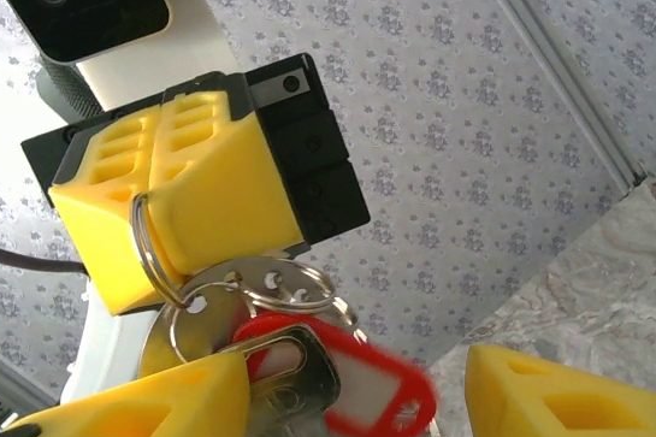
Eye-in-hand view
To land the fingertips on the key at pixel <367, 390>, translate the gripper 0 centimeters right, 1 centimeter down and 0 centimeters forward.
